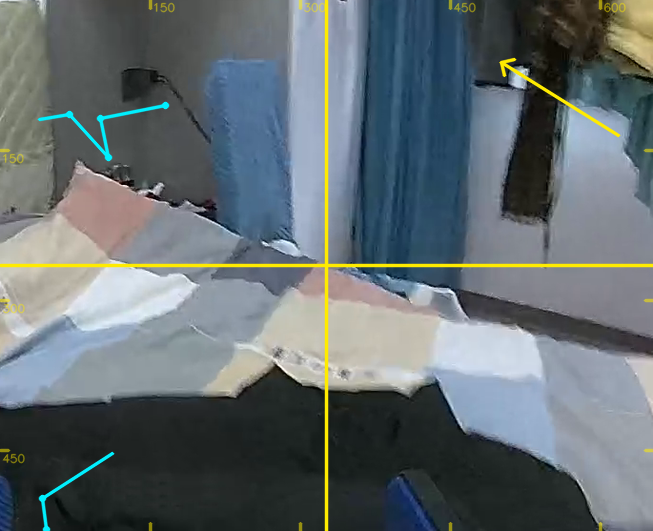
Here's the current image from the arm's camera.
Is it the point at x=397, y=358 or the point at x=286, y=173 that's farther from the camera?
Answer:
the point at x=286, y=173
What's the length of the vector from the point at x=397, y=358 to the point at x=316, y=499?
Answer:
429 millimeters
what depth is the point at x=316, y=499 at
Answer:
352 millimeters
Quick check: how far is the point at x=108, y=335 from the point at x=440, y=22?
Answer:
1727 millimeters
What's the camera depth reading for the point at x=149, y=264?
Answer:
938 millimeters
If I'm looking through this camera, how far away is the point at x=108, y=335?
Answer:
736 millimeters
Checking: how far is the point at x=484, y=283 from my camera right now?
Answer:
2328 millimeters
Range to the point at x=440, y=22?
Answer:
1971 millimeters
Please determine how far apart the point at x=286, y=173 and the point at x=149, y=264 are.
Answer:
555 millimeters
